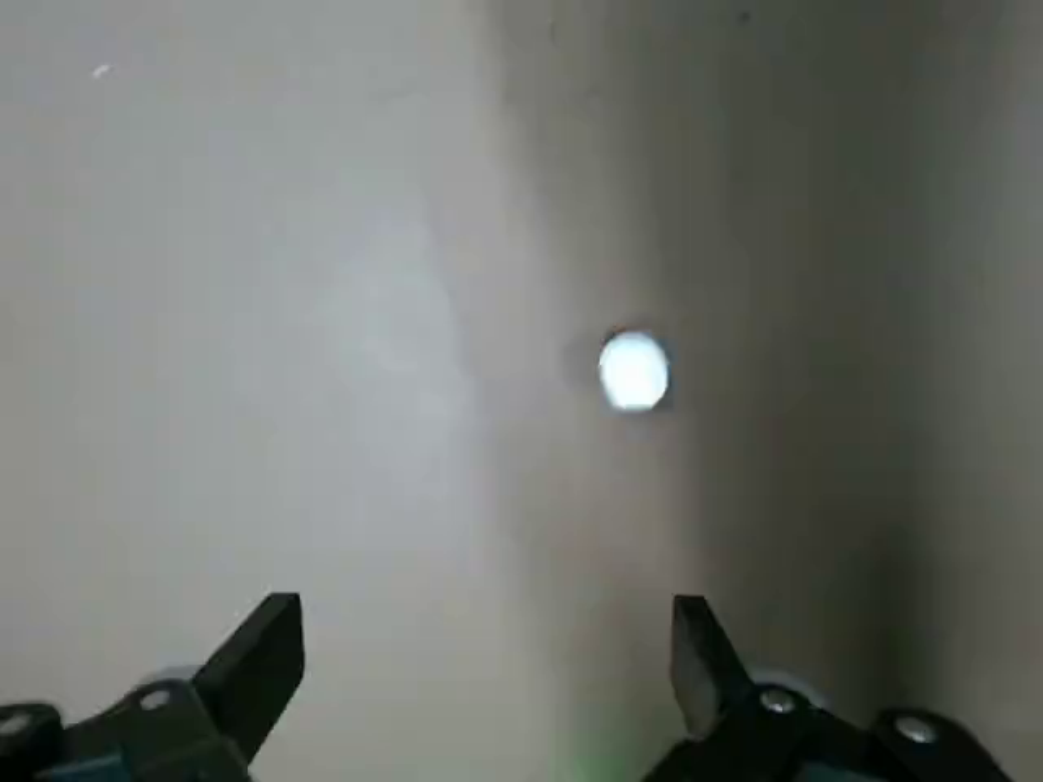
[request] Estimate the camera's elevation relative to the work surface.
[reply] 37.1 cm
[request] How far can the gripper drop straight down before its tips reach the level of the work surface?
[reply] 24.6 cm
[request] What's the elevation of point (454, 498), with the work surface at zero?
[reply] 0.0 cm
